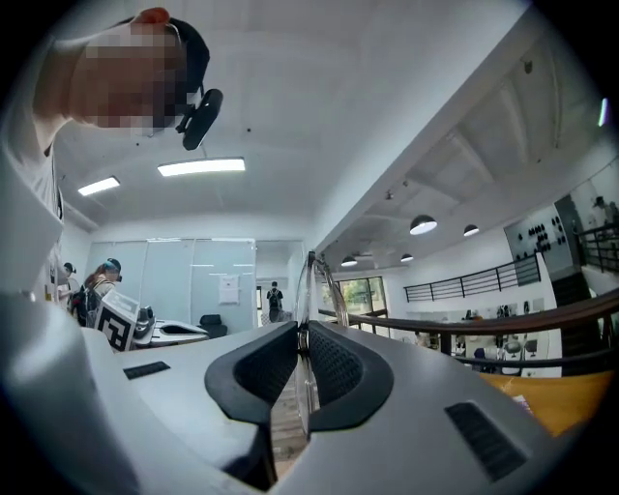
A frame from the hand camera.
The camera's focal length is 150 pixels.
<question>Estimate the camera's range to the spot at pixel (x=240, y=229). (in m) No need to be exact. Number only.</question>
<answer>2.5</answer>
<question>Let me know whether the spot at pixel (x=300, y=222) is farther from the camera than 5.1 m.</question>
<answer>No</answer>
<question>Which of the spot at pixel (x=198, y=210) or the spot at pixel (x=402, y=312) is the shorter distance from the camera?</question>
<answer>spot at pixel (x=198, y=210)</answer>
<question>Length of the straight line joining the spot at pixel (x=300, y=222) and the spot at pixel (x=402, y=312) in m? No need to be exact. Number only.</question>
<answer>6.9</answer>
